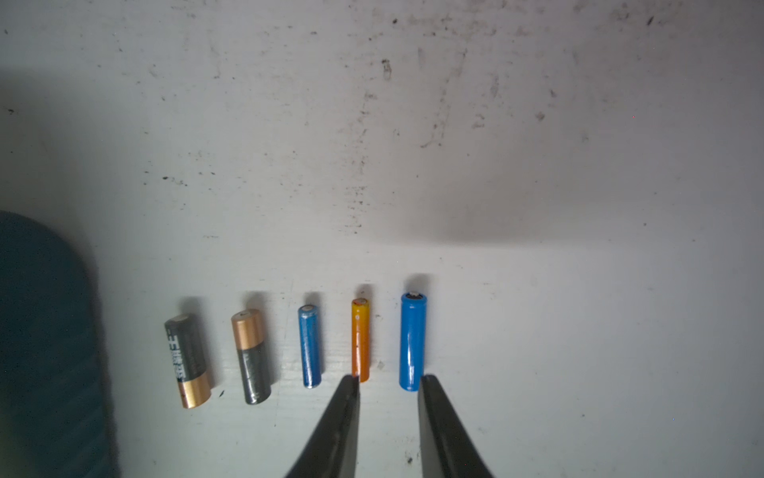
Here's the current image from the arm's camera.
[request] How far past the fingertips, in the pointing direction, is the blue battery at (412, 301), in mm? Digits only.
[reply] 49
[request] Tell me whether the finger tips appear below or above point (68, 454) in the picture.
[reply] above
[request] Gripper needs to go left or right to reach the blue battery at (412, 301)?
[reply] right
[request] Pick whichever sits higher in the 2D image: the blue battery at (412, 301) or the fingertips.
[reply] the blue battery at (412, 301)
